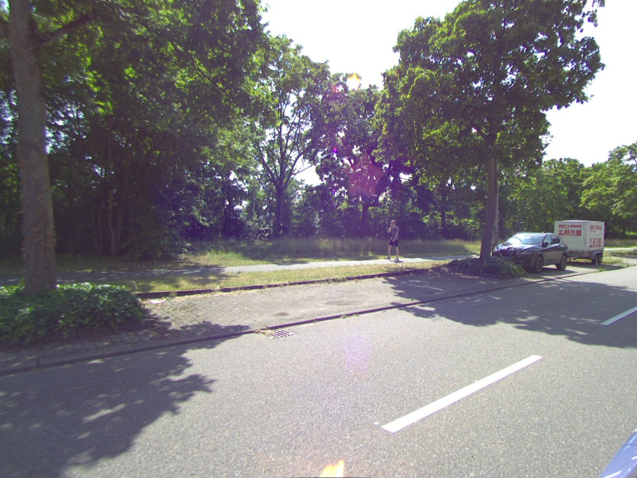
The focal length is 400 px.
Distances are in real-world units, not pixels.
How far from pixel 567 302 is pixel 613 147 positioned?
32251 millimetres

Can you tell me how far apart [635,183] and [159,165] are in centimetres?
3640

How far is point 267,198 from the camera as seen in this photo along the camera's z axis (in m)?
34.4

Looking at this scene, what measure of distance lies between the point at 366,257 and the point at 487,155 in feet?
23.6

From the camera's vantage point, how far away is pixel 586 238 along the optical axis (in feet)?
66.6

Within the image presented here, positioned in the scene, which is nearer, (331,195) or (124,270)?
(124,270)

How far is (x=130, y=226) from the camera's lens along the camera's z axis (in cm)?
1647

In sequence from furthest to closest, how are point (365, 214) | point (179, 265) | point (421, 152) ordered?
point (365, 214) > point (421, 152) > point (179, 265)

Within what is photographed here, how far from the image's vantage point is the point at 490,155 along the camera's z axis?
13631mm

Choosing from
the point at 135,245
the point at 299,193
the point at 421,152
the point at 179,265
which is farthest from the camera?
the point at 299,193

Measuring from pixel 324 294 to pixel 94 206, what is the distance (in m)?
9.37

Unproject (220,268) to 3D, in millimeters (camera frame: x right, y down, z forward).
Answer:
(-3125, 905, 12731)

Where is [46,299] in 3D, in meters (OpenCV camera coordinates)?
(-3.96, 0.84, 5.90)

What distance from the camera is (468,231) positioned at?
43.1 meters

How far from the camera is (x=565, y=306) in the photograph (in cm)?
848

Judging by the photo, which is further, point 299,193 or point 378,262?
point 299,193

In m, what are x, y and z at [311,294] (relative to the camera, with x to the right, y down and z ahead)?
(-0.17, 1.27, 9.48)

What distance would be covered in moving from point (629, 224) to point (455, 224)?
49.1 metres

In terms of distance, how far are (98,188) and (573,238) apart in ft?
72.7

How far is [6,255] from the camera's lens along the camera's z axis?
13.8 m

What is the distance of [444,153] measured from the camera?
14.2 metres

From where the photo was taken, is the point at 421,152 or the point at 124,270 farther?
the point at 421,152

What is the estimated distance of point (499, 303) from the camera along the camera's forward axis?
29.1 ft
